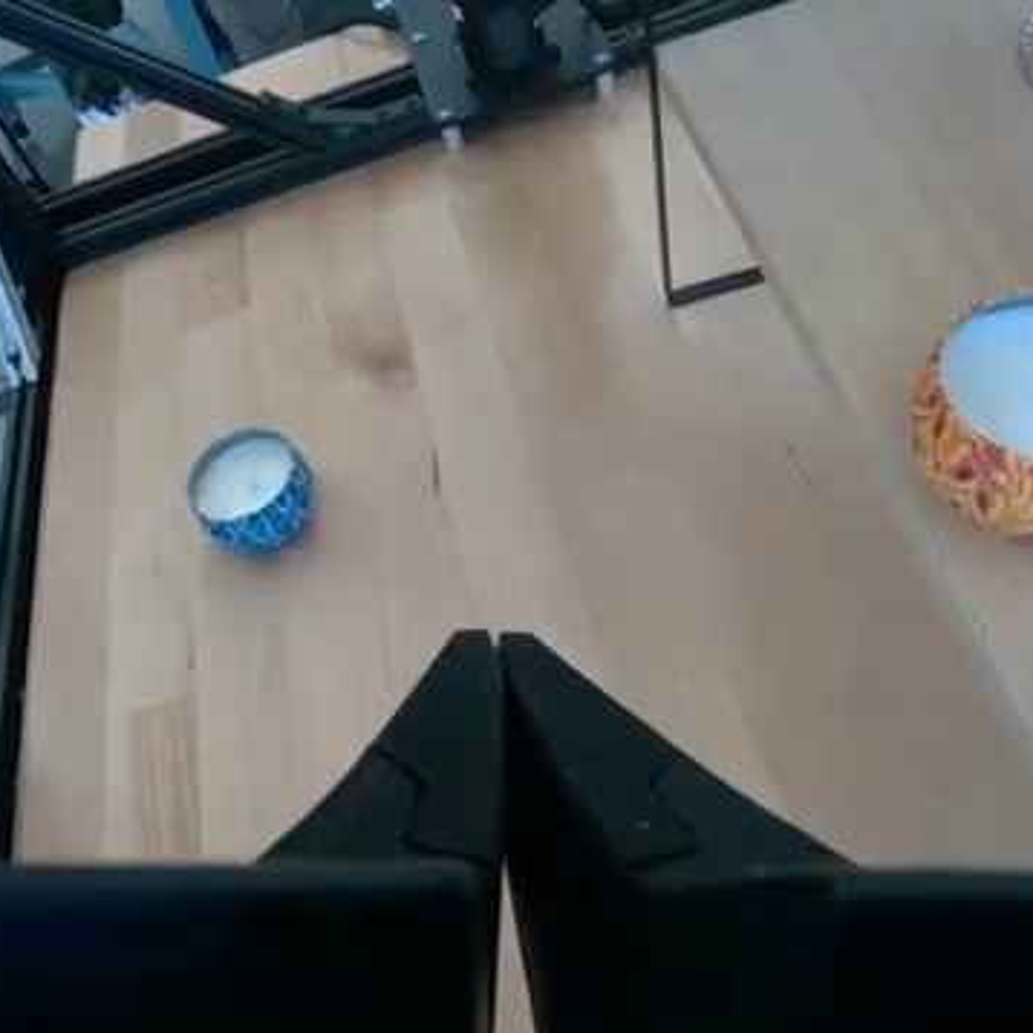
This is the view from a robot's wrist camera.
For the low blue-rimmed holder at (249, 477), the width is 6 cm.
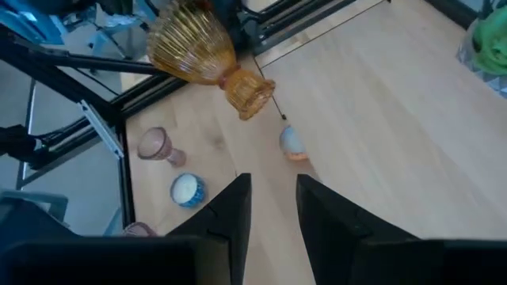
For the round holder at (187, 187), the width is 7 cm.
